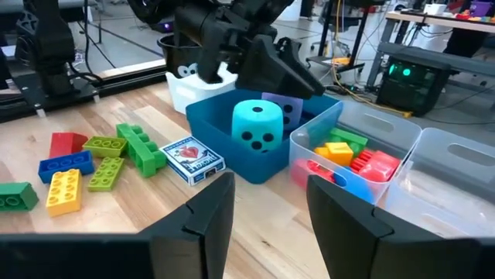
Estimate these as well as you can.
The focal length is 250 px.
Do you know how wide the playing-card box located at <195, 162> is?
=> It measures about 0.066 meters.
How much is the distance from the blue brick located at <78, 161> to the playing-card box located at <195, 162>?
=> I get 0.171 meters.
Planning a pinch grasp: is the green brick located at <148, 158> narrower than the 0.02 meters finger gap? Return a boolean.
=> false
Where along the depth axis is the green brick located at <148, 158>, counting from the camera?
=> About 0.374 meters.
